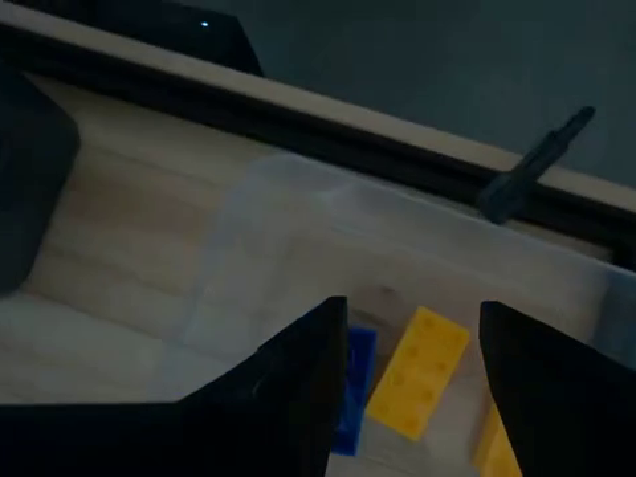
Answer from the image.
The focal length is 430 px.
| the yellow brick at pixel (433, 342) breadth | 3.1 cm. |
| the yellow brick at pixel (433, 342) span | 6.3 cm. |
| depth to the yellow brick at pixel (433, 342) | 22.8 cm. |
